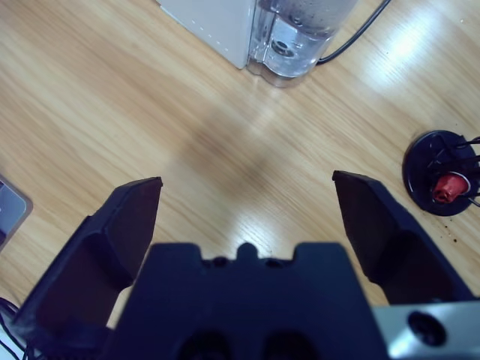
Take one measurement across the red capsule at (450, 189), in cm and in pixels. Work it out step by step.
Real size ≈ 2.9 cm
Edge pixels: (442, 177), (456, 198)
Size in pixels = √((456 − 442)² + (198 − 177)²) = 25 px
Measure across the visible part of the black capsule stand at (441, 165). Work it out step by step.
Real size ≈ 10.9 cm
Edge pixels: (441, 130), (441, 215)
Size in pixels = 215 − 130 = 85 px
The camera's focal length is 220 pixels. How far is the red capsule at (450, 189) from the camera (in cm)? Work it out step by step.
Distance = focal length × real size ÷ size in pixels = 220 × 2.9 ÷ 25 = 25.5 cm
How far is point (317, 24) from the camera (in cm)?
17.3
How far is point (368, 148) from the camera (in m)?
0.281
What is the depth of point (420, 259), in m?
0.070
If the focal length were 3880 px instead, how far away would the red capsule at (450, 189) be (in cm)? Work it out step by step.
Distance = focal length × real size ÷ size in pixels = 3880 × 2.9 ÷ 25 = 450.1 cm
